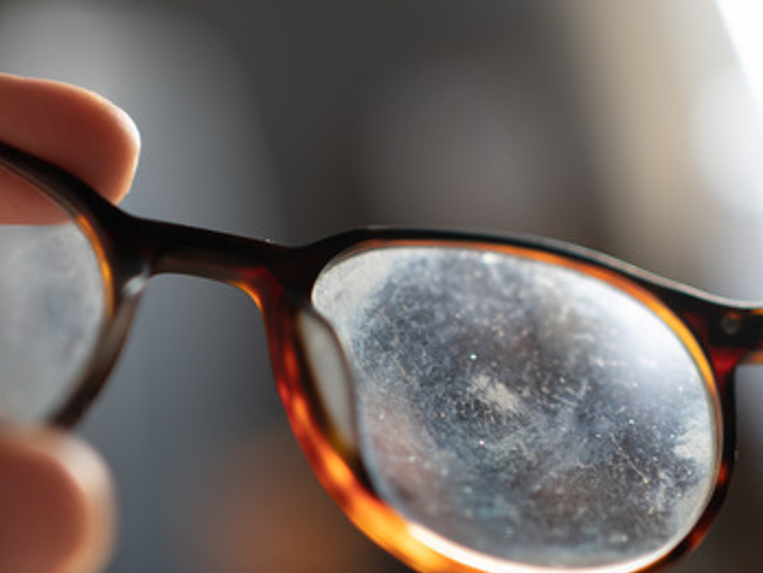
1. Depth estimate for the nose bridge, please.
123 mm
